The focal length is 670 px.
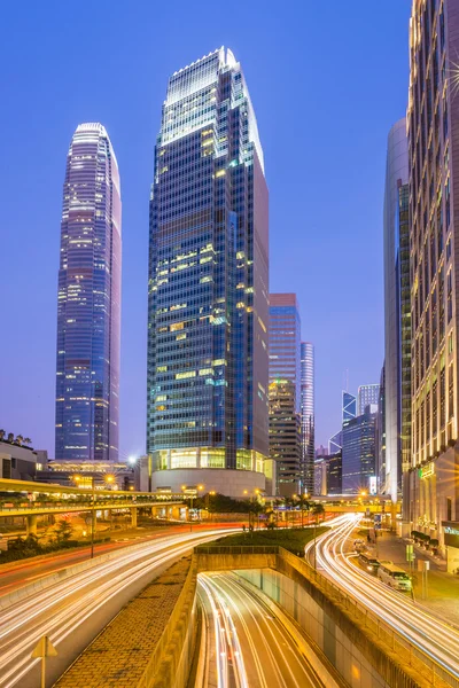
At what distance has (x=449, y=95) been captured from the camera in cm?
7956

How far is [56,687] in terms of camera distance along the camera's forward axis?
24.3 meters

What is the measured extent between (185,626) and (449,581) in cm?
3457

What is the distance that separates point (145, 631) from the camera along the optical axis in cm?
3378

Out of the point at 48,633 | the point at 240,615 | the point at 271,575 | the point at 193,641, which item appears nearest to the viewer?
the point at 48,633

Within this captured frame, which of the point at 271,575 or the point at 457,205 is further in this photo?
the point at 457,205

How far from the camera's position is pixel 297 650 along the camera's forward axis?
41594 mm

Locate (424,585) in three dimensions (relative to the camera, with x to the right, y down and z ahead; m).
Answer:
(15.30, 19.00, 52.31)

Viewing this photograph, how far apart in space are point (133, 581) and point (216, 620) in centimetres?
712

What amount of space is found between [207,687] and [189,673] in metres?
2.37

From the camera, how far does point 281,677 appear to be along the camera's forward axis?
35969 millimetres

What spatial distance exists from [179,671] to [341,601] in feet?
40.9

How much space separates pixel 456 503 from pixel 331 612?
3613 centimetres

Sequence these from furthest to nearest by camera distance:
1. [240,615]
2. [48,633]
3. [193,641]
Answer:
[240,615]
[193,641]
[48,633]

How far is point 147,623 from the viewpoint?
3581 centimetres

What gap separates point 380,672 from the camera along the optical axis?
2641 cm

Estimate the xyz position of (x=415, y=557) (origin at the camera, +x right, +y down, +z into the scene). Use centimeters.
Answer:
(2222, 2550, 7925)

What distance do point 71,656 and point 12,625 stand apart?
679cm

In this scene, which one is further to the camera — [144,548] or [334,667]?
[144,548]

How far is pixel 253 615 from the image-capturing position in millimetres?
52375

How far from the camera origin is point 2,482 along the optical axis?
6028 cm

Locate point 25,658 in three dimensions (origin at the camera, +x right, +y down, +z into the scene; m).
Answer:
(-8.70, 13.45, 28.41)

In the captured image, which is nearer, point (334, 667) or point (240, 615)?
point (334, 667)
